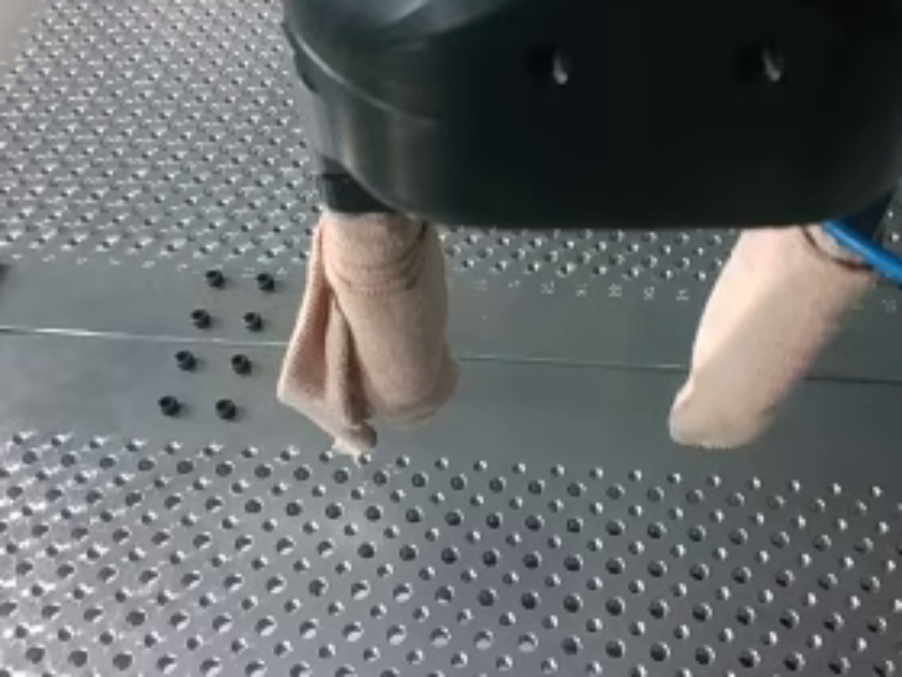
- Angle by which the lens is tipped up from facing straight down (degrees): 38
